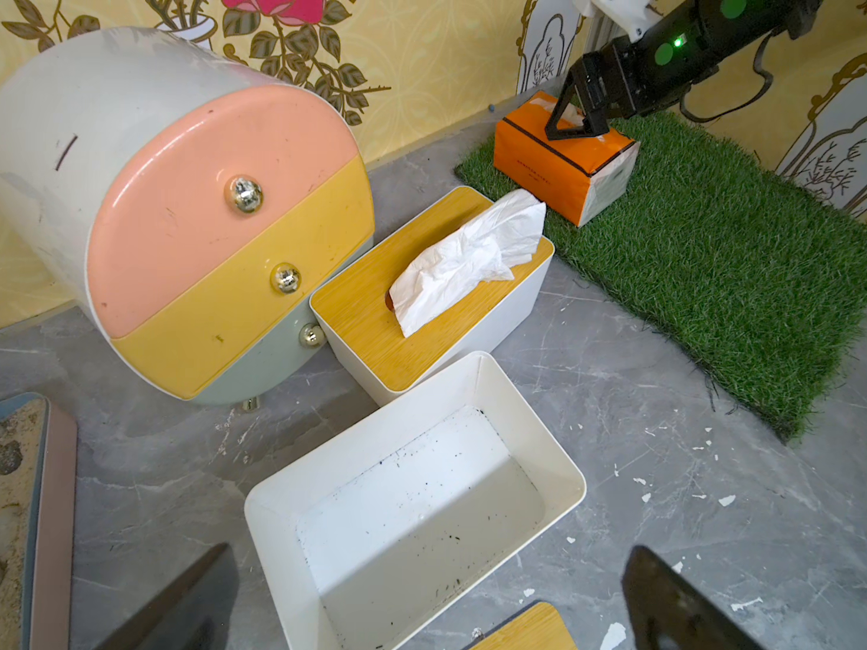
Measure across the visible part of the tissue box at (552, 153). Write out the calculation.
Actual size ≈ 17.9 cm
Edge pixels: (497, 124), (623, 192)
Size in the image = √((623 − 497)² + (192 − 124)²) = 143 px
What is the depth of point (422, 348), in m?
0.326
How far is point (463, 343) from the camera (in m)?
0.340
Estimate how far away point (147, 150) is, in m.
0.210
